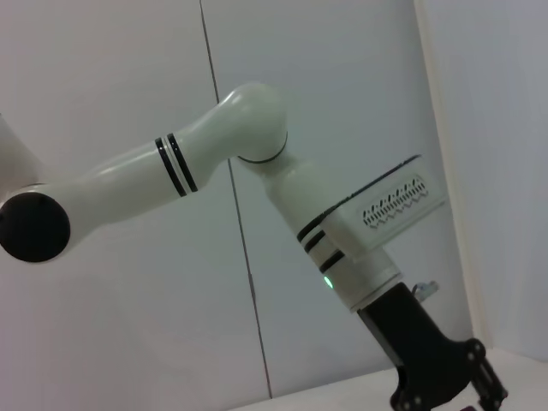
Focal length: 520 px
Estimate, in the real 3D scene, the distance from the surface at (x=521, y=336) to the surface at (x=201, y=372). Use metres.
approximately 0.486 metres

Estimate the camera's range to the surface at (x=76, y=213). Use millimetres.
approximately 403 millimetres

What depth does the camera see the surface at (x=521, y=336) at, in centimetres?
approximately 79.3 centimetres

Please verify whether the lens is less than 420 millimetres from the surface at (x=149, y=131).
no

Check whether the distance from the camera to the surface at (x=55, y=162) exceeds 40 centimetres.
yes

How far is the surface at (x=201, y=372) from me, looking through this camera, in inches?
approximately 30.8 inches

